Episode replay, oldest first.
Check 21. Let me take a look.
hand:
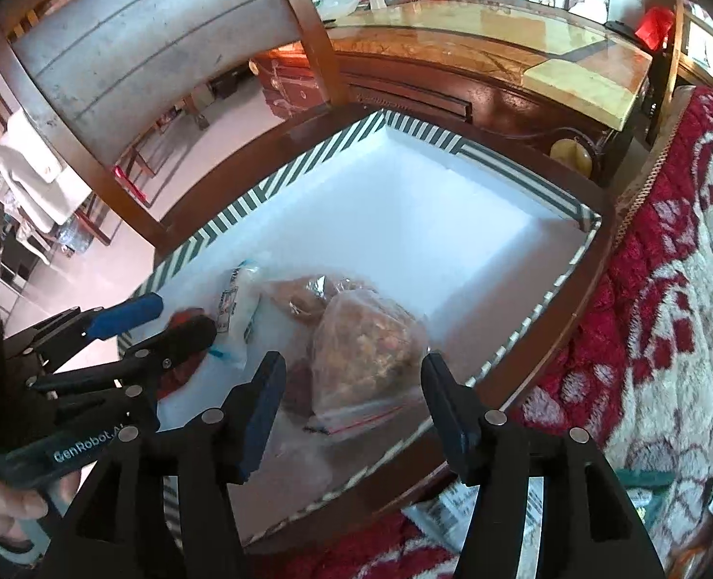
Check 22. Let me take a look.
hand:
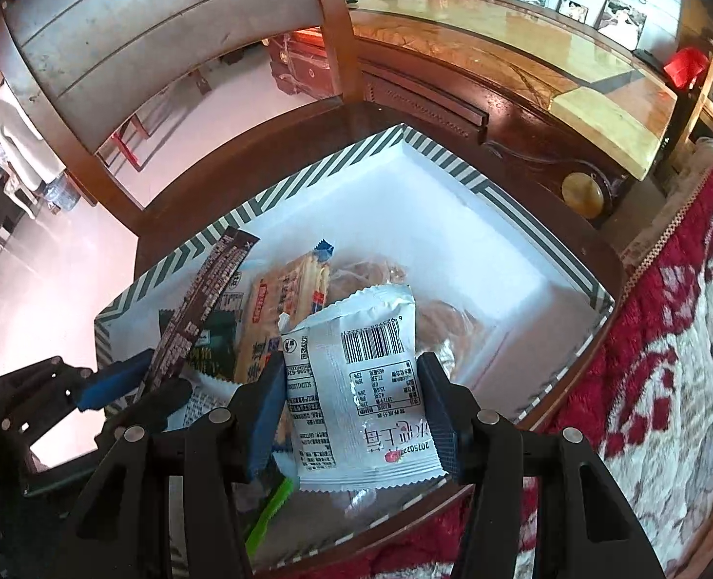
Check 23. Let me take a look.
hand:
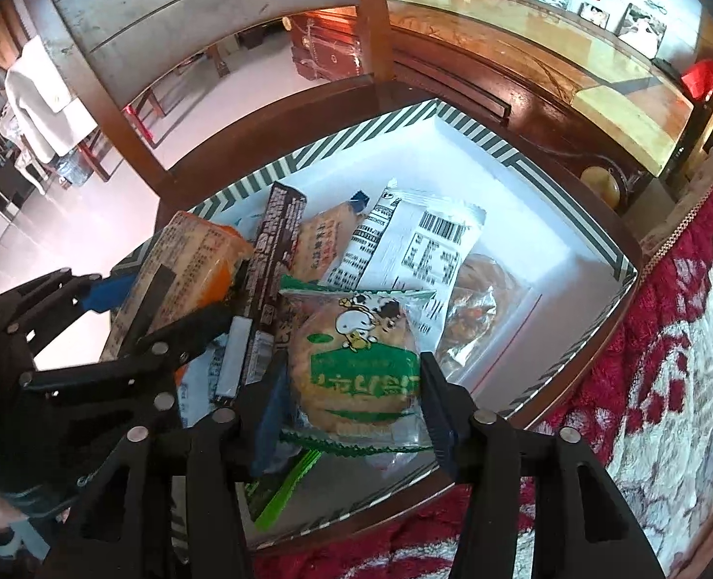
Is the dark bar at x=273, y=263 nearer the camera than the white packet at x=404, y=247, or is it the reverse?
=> The white packet.
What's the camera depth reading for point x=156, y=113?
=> 132.8 cm.
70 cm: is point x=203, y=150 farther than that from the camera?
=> No.
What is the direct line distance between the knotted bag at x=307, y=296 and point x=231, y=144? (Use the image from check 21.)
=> 148.8 cm.
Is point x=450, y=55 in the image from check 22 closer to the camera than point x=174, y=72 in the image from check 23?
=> Yes.
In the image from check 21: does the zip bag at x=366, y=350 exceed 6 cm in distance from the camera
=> Yes.
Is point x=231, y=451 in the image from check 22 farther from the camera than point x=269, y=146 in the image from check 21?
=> No.
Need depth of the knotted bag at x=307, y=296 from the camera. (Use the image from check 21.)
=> 15.8 cm.
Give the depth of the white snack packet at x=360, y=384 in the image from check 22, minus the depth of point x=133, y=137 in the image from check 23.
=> -10.8 cm.
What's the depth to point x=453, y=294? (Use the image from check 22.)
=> 19.3 cm.
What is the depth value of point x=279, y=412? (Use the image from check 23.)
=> 9.0 cm.
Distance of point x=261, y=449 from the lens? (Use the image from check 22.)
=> 7.5 cm.
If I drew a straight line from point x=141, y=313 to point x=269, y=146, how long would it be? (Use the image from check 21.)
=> 27.8 cm.
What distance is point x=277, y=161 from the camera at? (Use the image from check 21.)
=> 32.4 cm.
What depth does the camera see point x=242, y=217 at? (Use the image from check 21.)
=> 24.5 cm.
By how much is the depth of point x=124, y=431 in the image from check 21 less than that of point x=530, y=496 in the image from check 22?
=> 7.5 cm.
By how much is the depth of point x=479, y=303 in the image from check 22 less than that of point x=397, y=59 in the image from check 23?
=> 39.8 cm.
